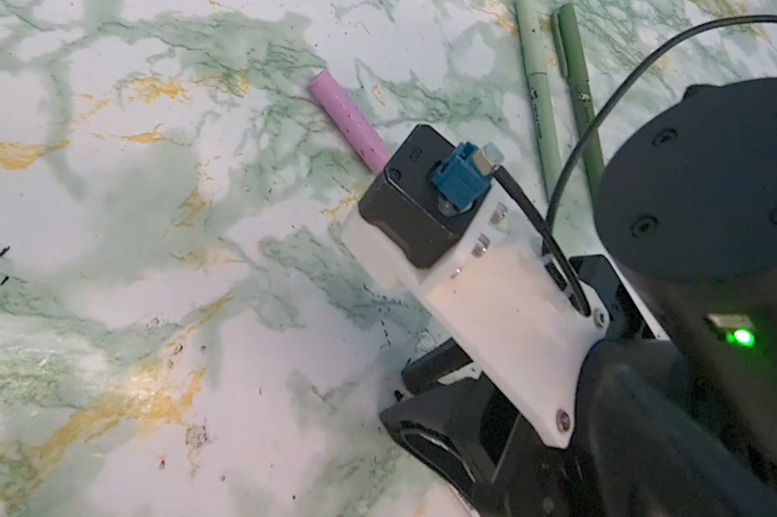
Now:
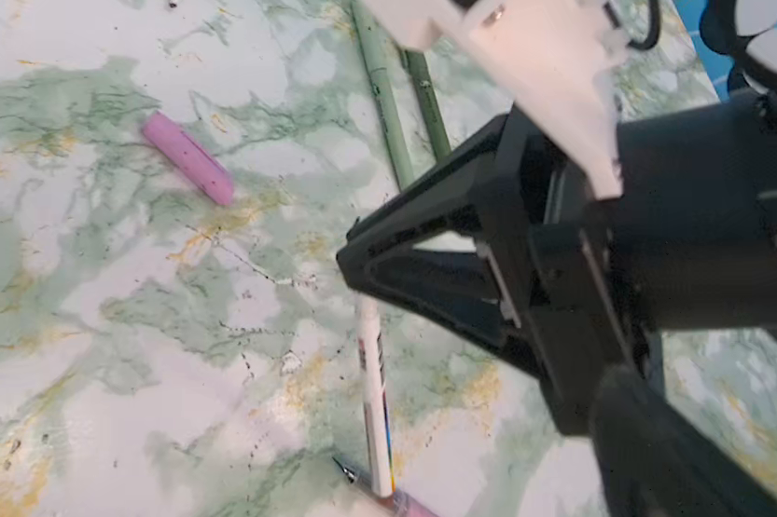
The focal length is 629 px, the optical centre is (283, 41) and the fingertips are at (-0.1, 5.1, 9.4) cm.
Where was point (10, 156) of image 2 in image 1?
[195, 87]
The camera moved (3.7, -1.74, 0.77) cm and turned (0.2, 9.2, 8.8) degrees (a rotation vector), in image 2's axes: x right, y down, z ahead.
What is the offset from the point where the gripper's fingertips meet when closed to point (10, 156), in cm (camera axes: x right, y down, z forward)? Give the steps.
In image 1: (195, 87)
Lens distortion: small
Corrected for the turn = (195, 87) rotated by (-0.2, -9.2, -8.8) degrees = (98, 112)
Parallax in x = 98 - 10 = 88 px
Pixels from centre = 98 - 283 = -185 px
Depth = (focal length * move right - pixels from centre * move ahead) / parallax = (629 * 3.7 - (-185) * 0.77) / 88 = (2327.3 - (-142.45)) / 88 = 2469.75 / 88 = 28.1 cm
Right of the camera: about -12.3 cm
Down from the camera: about 4.9 cm
From the fingertips = (right, down, depth) - fingertips = (-12.3, 4.9, 28.1) - (-0.1, 5.1, 9.4) = (-12.2, -0.2, 18.7) cm
Between the fingers? no
